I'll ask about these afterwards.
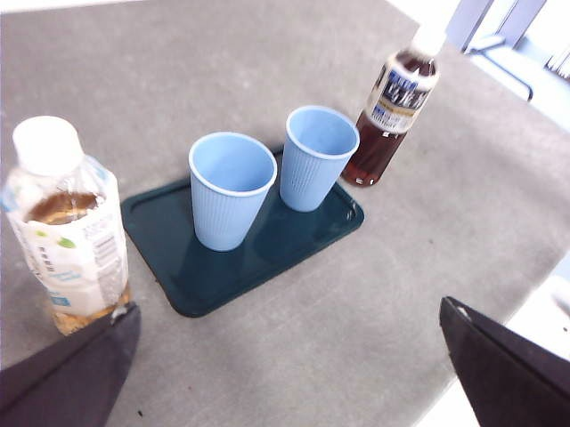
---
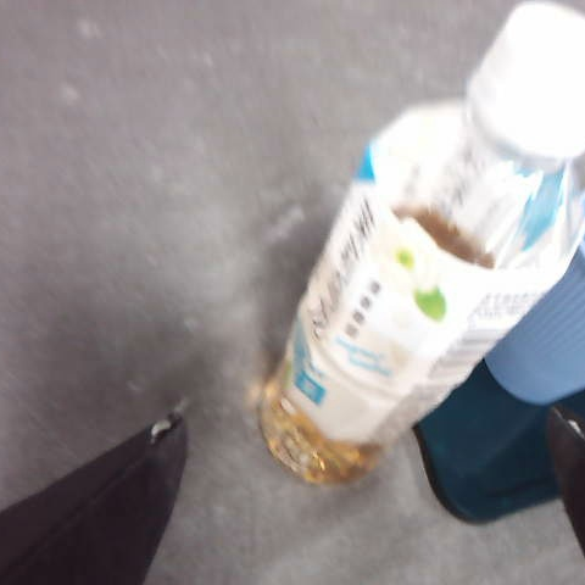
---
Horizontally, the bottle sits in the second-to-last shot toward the left.
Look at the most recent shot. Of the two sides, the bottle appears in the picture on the right.
